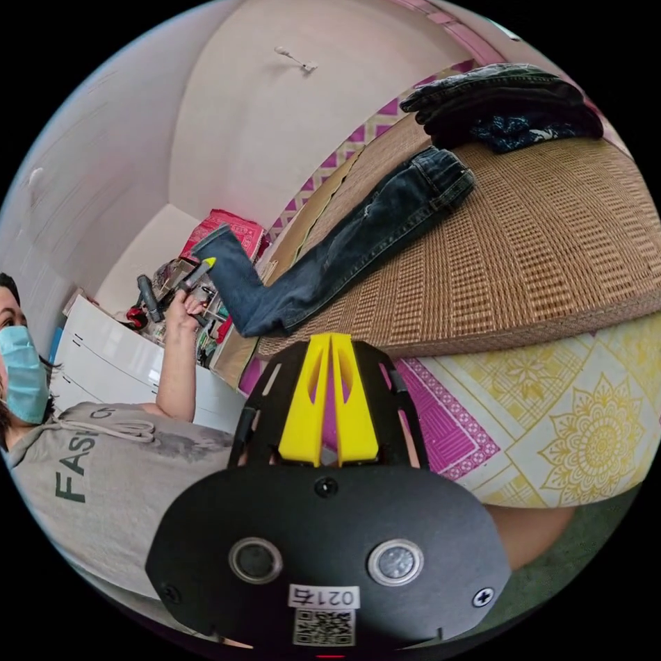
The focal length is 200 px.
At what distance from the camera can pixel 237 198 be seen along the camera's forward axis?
2.249 m

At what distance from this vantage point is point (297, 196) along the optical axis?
2.056 metres

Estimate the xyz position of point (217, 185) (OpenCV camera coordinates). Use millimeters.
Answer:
(-1590, -2042, 2073)

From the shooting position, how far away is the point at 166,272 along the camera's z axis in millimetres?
2214

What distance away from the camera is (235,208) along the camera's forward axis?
2420 millimetres

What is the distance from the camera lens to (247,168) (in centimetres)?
181.7

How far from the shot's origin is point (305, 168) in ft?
5.626

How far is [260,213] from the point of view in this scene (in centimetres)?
242.4

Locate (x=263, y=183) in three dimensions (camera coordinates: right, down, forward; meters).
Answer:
(-0.840, -1.827, 1.986)

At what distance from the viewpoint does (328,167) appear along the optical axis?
1639mm

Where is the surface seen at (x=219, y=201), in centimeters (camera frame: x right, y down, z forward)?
(-165.0, -193.4, 232.8)

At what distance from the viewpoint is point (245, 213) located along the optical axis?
2474 millimetres
